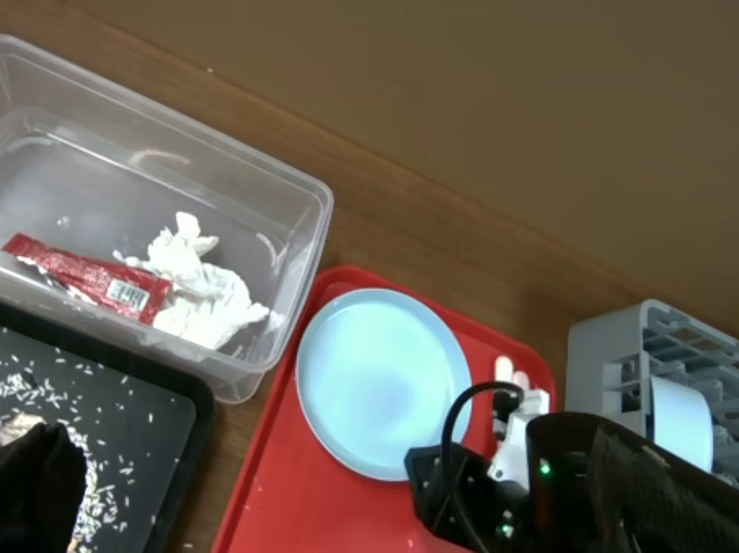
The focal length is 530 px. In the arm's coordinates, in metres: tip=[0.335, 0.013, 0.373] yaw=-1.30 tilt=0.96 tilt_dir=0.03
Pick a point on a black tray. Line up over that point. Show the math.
Black tray: at (146, 411)
Going straight down, the gripper lands at: (172, 507)
Gap right in the picture ≈ -0.031 m
Gap up in the picture ≈ 0.073 m
Picture right, in the arm's axes = (cos(yaw), sin(yaw)) = (cos(-1.30), sin(-1.30)) = (0.267, -0.964)
Picture up, in the arm's axes = (-sin(yaw), cos(yaw)) = (0.964, 0.267)
Move = gap right · picture right + gap up · picture up = -0.031 · (0.267, -0.964) + 0.073 · (0.964, 0.267) = (0.062, 0.049) m
New position = tip + move = (0.335, 0.013) + (0.062, 0.049) = (0.397, 0.062) m
Distance to move = √(0.062² + 0.049²) = 0.079 m
Lined up before moving (within 0.02 m)? 0.079 ≥ 0.02, so no
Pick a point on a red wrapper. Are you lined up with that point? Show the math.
Red wrapper: at (124, 287)
Going straight down, the gripper lands at: (172, 507)
Gap right in the picture ≈ -0.065 m
Gap up in the picture ≈ 0.166 m
Picture right, in the arm's axes = (cos(yaw), sin(yaw)) = (cos(-1.30), sin(-1.30)) = (0.267, -0.964)
Picture up, in the arm's axes = (-sin(yaw), cos(yaw)) = (0.964, 0.267)
Move = gap right · picture right + gap up · picture up = -0.065 · (0.267, -0.964) + 0.166 · (0.964, 0.267) = (0.143, 0.107) m
New position = tip + move = (0.335, 0.013) + (0.143, 0.107) = (0.478, 0.120) m
Distance to move = √(0.143² + 0.107²) = 0.179 m
Lined up (within 0.02 m)? 0.179 ≥ 0.02, so no
